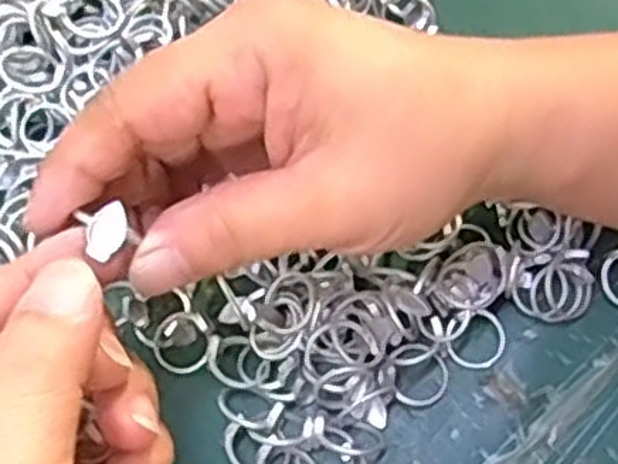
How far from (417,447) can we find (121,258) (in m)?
0.118

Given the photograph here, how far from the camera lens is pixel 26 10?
325 mm

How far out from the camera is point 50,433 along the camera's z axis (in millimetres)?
184

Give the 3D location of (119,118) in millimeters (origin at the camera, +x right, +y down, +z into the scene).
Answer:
(-44, -26, 215)

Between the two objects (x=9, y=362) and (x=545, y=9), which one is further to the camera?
(x=545, y=9)

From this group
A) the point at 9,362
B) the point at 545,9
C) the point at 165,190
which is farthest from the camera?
the point at 545,9

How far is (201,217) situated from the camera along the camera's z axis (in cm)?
22.1

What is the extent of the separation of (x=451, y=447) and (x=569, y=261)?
0.071 m

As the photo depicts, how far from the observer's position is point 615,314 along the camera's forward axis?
29.2 cm

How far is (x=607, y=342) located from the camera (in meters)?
0.290

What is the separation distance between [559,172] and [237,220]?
0.086 m

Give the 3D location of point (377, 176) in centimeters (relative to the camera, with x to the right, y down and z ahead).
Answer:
(1.7, -1.3, 21.6)

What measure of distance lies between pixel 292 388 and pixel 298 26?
11.9cm

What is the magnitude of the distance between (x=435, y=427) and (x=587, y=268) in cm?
7.1

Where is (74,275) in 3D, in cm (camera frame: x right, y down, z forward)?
(-5.1, 1.0, 20.0)

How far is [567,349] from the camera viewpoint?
29.0 centimetres

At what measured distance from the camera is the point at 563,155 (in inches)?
9.22

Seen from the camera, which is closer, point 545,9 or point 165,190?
point 165,190

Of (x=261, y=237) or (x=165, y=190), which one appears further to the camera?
(x=165, y=190)

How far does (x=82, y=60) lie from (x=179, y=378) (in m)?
0.115

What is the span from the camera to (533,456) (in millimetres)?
278

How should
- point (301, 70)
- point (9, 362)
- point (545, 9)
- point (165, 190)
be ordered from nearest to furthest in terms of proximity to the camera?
point (9, 362)
point (301, 70)
point (165, 190)
point (545, 9)

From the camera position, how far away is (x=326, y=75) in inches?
8.34
